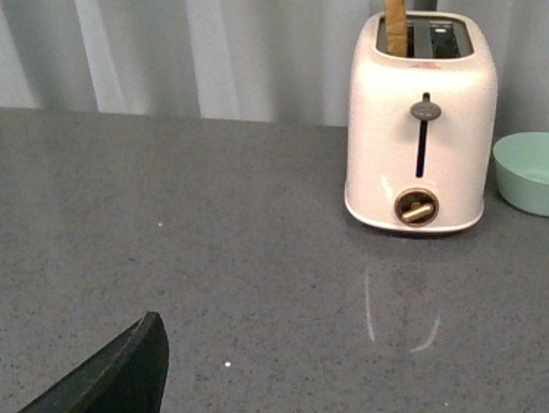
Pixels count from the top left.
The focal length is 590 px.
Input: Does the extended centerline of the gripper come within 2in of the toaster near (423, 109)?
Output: No.
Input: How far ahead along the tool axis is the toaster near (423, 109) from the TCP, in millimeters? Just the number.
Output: 370
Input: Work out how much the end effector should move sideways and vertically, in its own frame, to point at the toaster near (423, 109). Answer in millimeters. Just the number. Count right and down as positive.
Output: [56, 93]
